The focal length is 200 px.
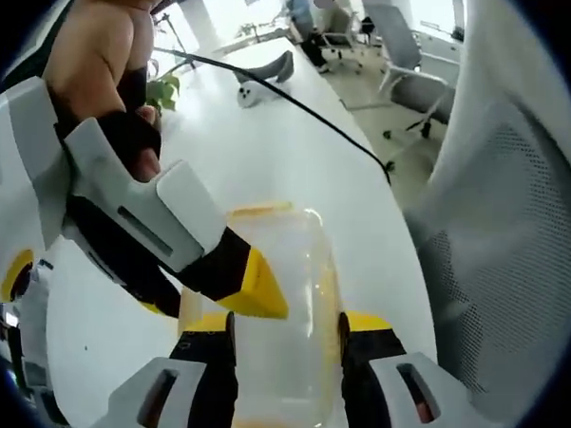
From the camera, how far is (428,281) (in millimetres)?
175

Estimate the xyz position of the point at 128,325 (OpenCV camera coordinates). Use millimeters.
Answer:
(-244, 170, 205)

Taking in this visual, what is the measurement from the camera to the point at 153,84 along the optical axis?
1.290ft

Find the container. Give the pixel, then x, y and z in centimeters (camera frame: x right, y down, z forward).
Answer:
(294,314), at (0.9, 9.9, 18.1)

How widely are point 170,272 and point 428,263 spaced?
0.238 m

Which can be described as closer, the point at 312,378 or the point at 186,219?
the point at 186,219

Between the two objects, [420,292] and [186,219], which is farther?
[420,292]

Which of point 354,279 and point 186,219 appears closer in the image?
point 186,219

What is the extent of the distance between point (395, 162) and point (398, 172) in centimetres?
8.3

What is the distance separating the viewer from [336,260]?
20.0cm

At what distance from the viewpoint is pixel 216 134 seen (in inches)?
15.80

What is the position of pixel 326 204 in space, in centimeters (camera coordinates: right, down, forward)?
(4.9, -1.2, 24.0)

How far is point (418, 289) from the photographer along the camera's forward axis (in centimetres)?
16.0

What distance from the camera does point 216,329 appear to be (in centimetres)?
7.7

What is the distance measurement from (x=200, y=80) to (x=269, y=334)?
1138 millimetres

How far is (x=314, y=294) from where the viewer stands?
0.614 feet

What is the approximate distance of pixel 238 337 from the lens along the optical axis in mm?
177

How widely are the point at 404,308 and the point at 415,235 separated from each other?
0.290 ft

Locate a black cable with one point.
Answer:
[299, 104]
